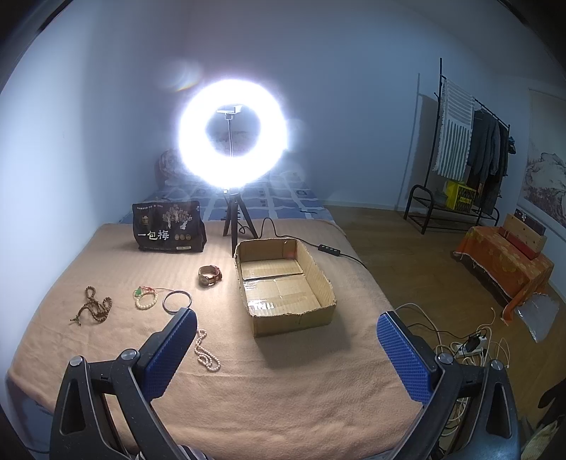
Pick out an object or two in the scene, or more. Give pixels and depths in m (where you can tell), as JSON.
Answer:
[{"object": "pearl necklace", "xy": [204, 353]}, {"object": "brown bead string", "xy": [92, 307]}, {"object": "tripod", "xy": [231, 136]}, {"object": "wristwatch", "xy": [209, 275], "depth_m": 0.530}, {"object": "dark bangle", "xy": [177, 300]}, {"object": "open cardboard box", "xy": [294, 320], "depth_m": 0.375}]

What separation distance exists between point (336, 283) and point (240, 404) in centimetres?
37.0

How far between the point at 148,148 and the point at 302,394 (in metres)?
1.381

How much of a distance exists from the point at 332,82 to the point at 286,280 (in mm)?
1777

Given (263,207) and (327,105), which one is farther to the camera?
(327,105)

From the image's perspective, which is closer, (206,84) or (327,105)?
(206,84)

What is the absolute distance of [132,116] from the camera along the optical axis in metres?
0.769

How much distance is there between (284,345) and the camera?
375 mm

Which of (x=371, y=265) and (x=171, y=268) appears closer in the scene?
(x=171, y=268)

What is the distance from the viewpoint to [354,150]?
179.2 centimetres

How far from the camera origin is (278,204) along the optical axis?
3.436ft

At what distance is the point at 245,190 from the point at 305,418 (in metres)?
1.158

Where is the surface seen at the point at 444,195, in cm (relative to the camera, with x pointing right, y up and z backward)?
(154.5, 48.7, -165.9)

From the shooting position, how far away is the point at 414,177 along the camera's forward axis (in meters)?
1.976

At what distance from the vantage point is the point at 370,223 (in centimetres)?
178.9

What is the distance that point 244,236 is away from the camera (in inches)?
28.24

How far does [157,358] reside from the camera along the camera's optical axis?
66mm

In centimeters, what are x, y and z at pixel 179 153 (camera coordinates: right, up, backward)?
(-65.6, 57.3, -115.2)
